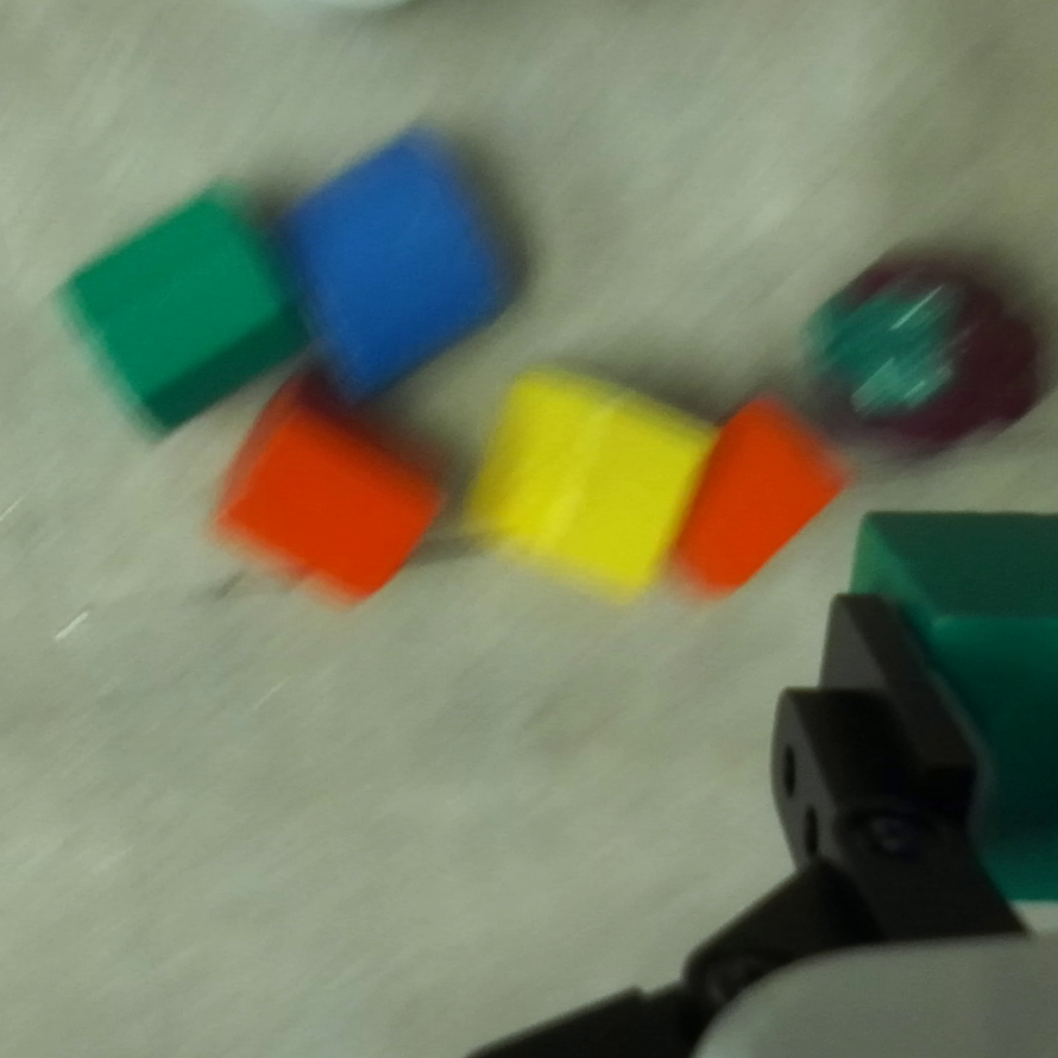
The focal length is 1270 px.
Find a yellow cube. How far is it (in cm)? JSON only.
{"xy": [590, 479], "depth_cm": 29.6}
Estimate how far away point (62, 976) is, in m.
0.345
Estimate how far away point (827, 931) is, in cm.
11.0
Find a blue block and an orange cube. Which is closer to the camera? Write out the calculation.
Blue block: at (394, 258), depth ≈ 27.3 cm
Orange cube: at (754, 490), depth ≈ 31.0 cm
Comparison: 27.3 < 31.0
Closer to the camera: blue block
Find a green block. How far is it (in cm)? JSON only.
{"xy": [1032, 625], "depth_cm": 14.2}
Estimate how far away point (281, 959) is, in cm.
36.1
